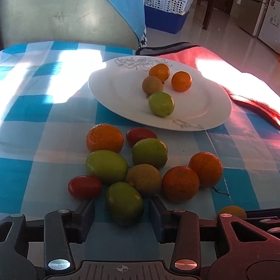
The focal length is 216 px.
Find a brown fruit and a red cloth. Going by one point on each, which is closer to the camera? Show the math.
Brown fruit: at (152, 85), depth ≈ 27.1 cm
Red cloth: at (253, 95), depth ≈ 31.2 cm
Depths: 27.1 < 31.2
Closer to the camera: brown fruit
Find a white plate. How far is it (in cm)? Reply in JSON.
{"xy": [123, 95], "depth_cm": 27.4}
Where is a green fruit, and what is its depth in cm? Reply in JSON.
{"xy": [161, 104], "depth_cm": 23.6}
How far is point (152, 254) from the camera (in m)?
0.15
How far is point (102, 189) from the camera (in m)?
0.18
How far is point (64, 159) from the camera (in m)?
0.20
